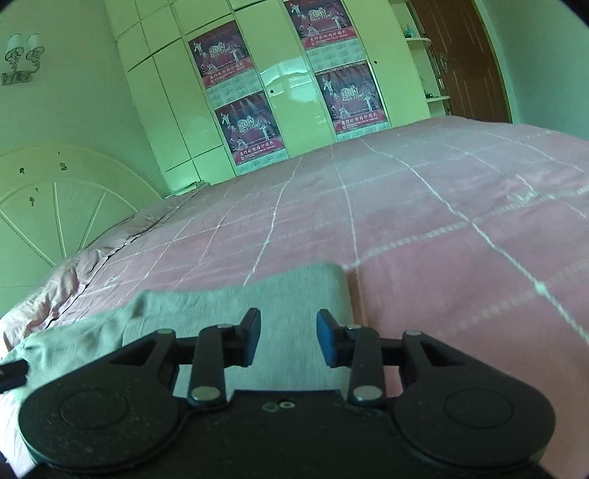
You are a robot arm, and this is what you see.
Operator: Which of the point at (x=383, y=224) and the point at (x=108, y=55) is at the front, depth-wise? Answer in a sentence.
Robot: I'd say the point at (x=383, y=224).
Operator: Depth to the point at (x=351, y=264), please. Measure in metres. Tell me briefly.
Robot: 0.31 meters or so.
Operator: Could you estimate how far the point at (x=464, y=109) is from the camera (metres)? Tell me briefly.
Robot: 1.82 meters or so.
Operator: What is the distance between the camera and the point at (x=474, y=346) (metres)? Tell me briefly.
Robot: Somewhere near 0.15 meters.
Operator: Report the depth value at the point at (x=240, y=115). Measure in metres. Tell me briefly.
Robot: 1.72 meters from the camera.
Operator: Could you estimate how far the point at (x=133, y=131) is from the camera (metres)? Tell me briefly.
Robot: 1.64 meters or so.
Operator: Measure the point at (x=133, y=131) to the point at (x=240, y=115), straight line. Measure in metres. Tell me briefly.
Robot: Roughly 0.81 meters.
